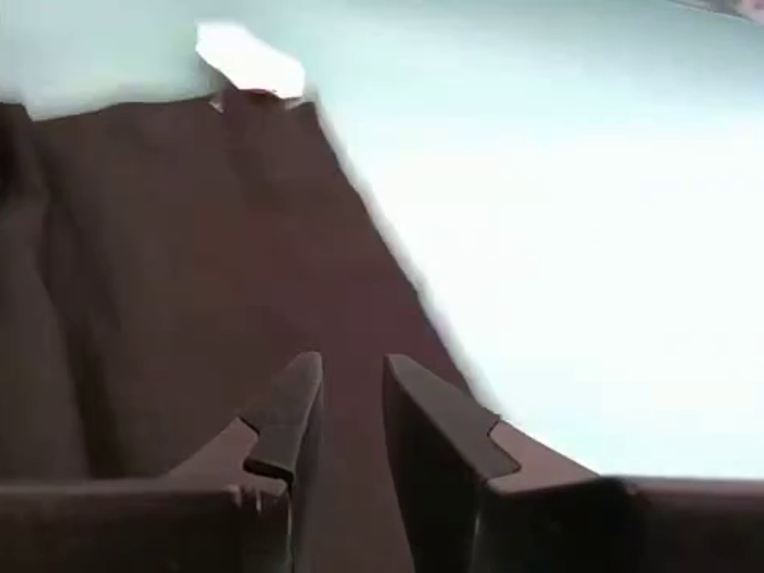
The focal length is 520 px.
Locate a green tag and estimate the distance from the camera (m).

I can't tell, because I don't see any green tag.

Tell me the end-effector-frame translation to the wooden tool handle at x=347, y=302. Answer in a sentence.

I can't tell, because I don't see any wooden tool handle.

